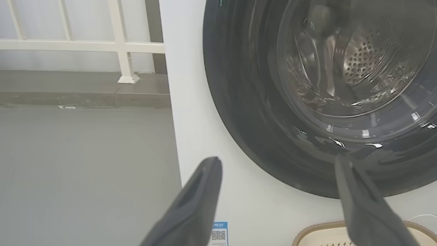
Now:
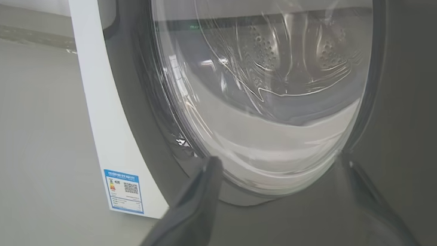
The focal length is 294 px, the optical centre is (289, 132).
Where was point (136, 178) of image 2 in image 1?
[225, 224]
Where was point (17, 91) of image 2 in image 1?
[27, 160]
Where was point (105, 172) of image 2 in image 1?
hidden
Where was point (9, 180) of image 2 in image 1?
out of view
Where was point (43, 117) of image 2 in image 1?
[69, 181]
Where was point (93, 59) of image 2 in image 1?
[192, 117]
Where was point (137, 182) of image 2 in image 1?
[226, 227]
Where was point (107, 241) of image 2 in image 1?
out of view
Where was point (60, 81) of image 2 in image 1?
[68, 141]
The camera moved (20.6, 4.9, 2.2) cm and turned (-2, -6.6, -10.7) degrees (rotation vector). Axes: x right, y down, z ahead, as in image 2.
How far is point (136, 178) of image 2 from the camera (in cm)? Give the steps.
Same point in image 1: (225, 224)
Lens distortion: small
Corrected for the turn = (225, 224) rotated by (2, 6.6, 10.7) degrees = (246, 201)
Parallax in x = 246 − 136 = 110 px
Pixels from centre = 246 − 289 = -43 px
Depth = (focal length × move right − pixels from centre × move ahead) ÷ parallax = (294 × 20.6 − (-43) × 2.2) ÷ 110 = (6056.4 − (-94.6)) ÷ 110 = 6151 ÷ 110 = 55.9 cm
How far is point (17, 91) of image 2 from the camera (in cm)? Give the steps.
Same point in image 1: (27, 160)
Lens distortion: too large to triangulate
Depth by eye ≈ 94.2 cm
